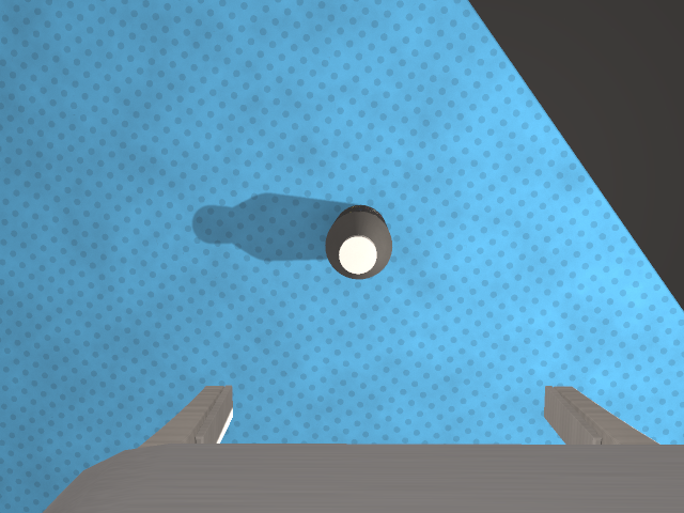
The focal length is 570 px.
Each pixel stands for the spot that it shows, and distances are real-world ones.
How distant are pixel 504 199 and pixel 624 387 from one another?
258mm

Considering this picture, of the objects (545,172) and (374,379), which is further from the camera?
(374,379)

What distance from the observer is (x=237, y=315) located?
2.153ft

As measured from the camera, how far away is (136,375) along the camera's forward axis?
672mm

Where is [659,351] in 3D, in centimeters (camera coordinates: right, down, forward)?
(35.9, 10.7, 64.2)

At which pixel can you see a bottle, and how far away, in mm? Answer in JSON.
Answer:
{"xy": [359, 246], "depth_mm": 450}

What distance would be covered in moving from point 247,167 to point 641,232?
3.333 ft

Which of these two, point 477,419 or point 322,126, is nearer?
point 322,126

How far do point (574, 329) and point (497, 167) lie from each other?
20.4cm

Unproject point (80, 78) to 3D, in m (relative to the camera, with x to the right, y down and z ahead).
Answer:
(-0.287, -0.196, 0.625)

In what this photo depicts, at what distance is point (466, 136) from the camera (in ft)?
2.024

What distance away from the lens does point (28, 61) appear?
625 mm

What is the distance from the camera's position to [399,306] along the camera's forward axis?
0.647 metres

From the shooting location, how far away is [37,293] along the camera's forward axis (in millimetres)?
662

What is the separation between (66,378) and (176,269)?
0.627 feet

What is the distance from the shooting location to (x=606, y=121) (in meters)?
1.249

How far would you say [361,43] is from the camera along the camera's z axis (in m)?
0.608
